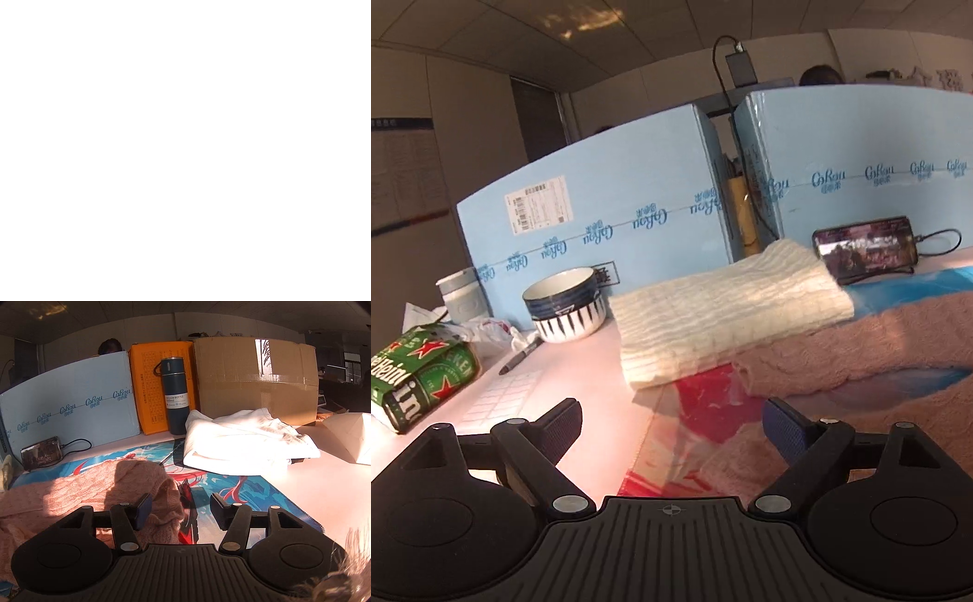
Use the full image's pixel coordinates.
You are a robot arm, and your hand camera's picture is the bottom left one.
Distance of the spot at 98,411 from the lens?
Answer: 46.3 centimeters
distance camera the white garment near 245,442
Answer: 26.2 centimeters
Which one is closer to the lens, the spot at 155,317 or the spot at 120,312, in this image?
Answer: the spot at 120,312
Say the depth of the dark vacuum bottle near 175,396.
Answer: 45.0 centimeters
